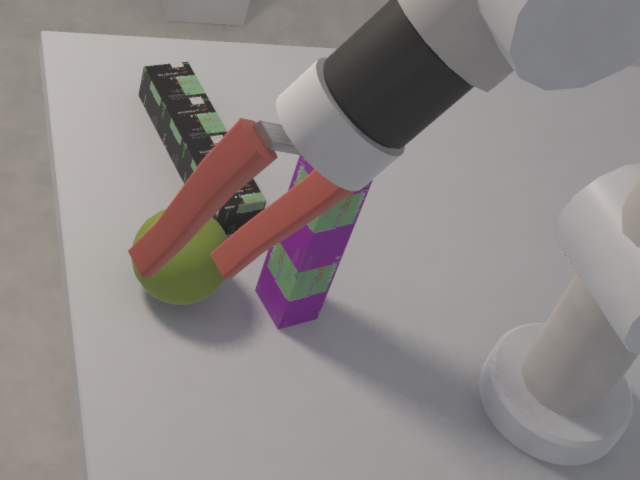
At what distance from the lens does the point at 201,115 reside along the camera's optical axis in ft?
3.786

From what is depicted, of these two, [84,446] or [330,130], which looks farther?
[84,446]

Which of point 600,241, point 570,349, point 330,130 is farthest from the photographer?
point 570,349

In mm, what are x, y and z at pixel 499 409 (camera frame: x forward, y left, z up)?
(1026, -152, -143)

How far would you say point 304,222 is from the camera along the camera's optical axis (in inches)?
28.27

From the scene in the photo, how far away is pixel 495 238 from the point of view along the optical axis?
1201 millimetres

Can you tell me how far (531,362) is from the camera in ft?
3.366

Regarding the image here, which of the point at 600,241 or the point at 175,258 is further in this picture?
the point at 175,258

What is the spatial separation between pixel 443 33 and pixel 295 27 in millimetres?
1896

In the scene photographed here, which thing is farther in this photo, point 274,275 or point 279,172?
point 279,172

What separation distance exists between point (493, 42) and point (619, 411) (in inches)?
21.49

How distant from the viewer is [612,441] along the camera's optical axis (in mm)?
1022

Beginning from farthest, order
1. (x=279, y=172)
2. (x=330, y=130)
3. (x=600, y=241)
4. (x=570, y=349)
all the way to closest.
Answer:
1. (x=279, y=172)
2. (x=570, y=349)
3. (x=600, y=241)
4. (x=330, y=130)

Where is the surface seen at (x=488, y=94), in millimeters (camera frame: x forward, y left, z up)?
(1356, -188, 163)

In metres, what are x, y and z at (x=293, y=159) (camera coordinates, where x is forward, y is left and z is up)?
(1.204, 0.026, 0.080)

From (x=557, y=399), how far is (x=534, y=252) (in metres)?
0.225

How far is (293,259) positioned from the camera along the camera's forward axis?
3.282 feet

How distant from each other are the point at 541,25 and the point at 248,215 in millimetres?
580

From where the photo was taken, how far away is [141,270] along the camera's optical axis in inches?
26.31

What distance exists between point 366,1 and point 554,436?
1.705 metres

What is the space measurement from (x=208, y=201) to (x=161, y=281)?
37.8cm

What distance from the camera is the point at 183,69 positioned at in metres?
1.192

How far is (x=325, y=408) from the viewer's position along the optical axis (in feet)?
3.311
